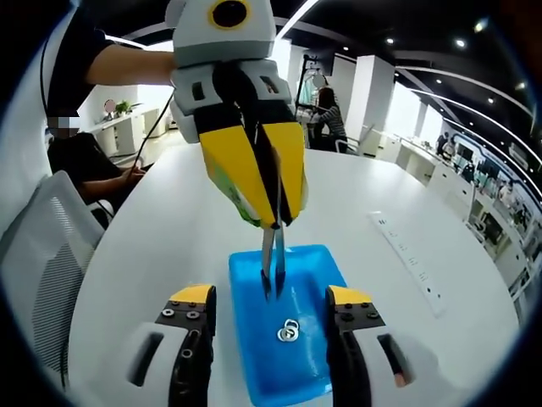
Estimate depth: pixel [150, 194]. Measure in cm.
34.5 cm
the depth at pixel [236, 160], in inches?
2.8 in
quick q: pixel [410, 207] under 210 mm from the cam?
no
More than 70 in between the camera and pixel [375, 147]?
yes
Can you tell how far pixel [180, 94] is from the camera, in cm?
8.1 cm
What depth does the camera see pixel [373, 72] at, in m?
2.562 m
